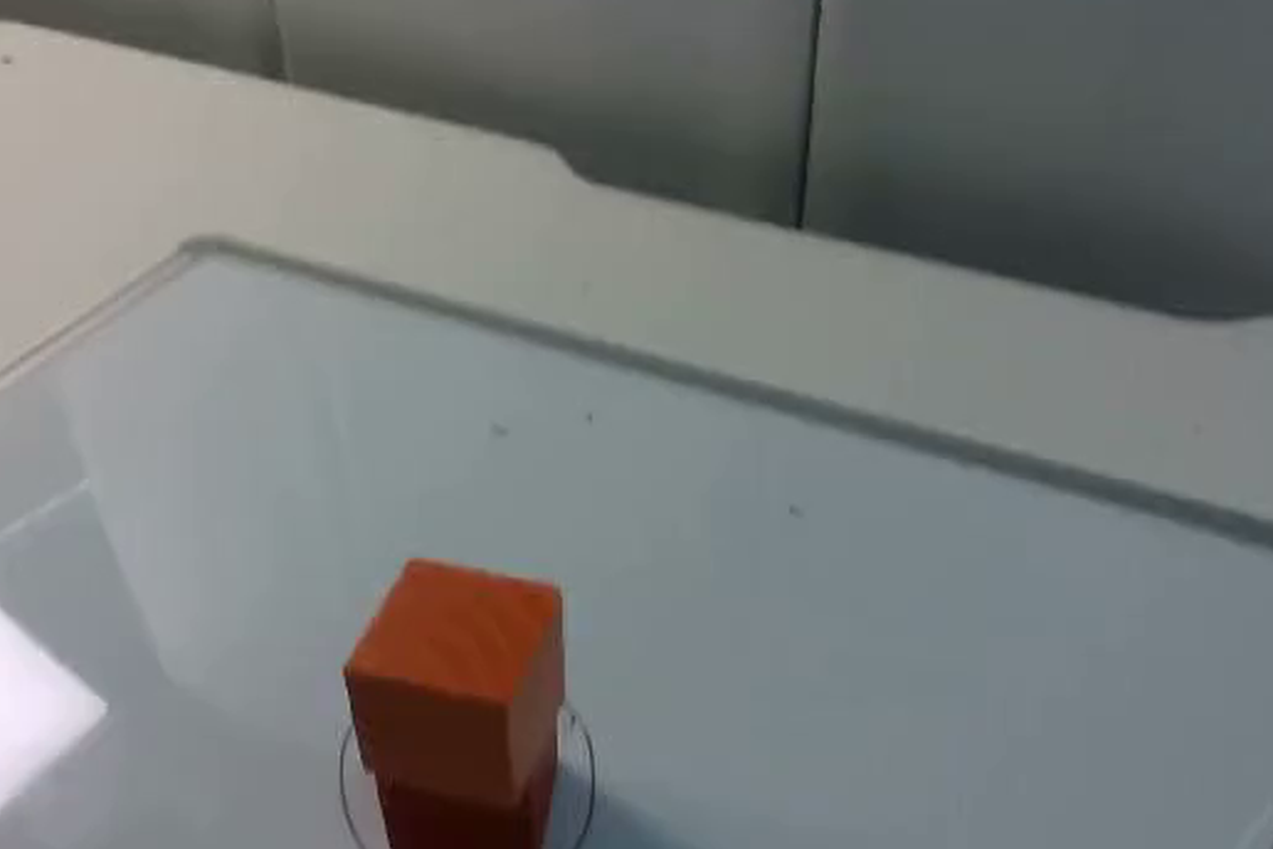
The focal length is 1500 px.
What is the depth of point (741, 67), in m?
0.846
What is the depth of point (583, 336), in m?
0.722
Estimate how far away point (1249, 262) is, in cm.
75.4
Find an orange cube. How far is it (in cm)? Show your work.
Position in the image: (455, 667)
Edges: (431, 795), (476, 570)
Size in the image = sqrt((476 - 431)^2 + (795 - 570)^2) = 229 px
Physical size ≈ 6.8 cm
Depth = focal length * physical size / size in the image = 1500 * 6.8 / 229 = 44.5 cm
